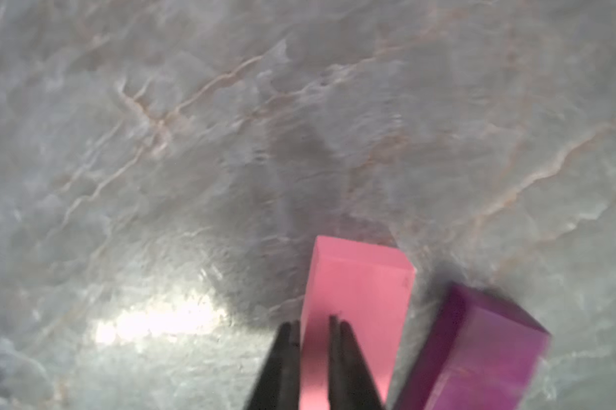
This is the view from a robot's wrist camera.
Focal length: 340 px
How much should the hand move in the plane at right angles to the fingers to point right at the pink block near (373, 288)? Give it in centimeters. Reply in plain English.
Answer: The move is 1.7 cm to the right and 1.6 cm up.
Looking at the image, does the purple block near (486, 344) sit to the right of the end effector? Reply YES or NO.
Answer: YES
how much further does the gripper need to advance to be level with the pink block near (373, 288)
Give it in centimeters. Reply in plain English.
Answer: Approximately 0.6 cm.
